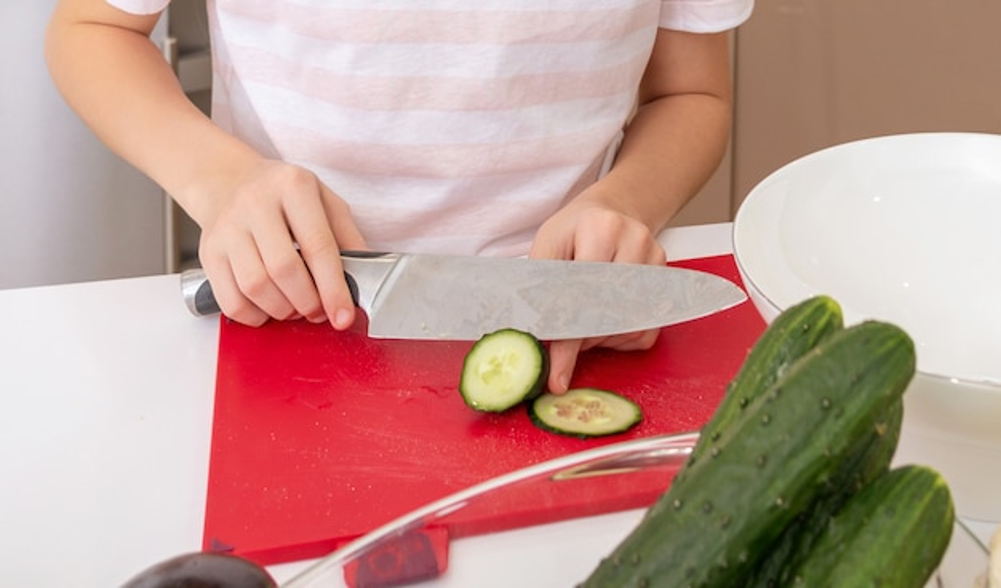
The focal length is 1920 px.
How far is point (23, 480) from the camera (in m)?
1.00
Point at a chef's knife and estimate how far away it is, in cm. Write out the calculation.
Location: (512, 294)
Edges: (186, 294), (742, 299)
Size in pixels = √((742 - 186)² + (299 - 294)²) = 556 px
Physical size ≈ 31.4 cm
Depth = focal length × physical size / size in pixels = 1920 × 31.4 / 556 = 108.4 cm
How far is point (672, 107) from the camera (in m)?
1.36
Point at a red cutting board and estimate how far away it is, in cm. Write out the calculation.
Location: (414, 424)
Edges: (213, 462), (741, 361)
Size in pixels = √((741 - 213)² + (462 - 361)²) = 538 px
Physical size ≈ 28.9 cm
Depth = focal length × physical size / size in pixels = 1920 × 28.9 / 538 = 103.1 cm
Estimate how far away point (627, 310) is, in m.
1.07
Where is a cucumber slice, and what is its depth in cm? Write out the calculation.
Location: (586, 413)
Edges: (528, 411), (642, 414)
Size in pixels = √((642 - 528)² + (414 - 411)²) = 114 px
Physical size ≈ 6.1 cm
Depth = focal length × physical size / size in pixels = 1920 × 6.1 / 114 = 102.7 cm
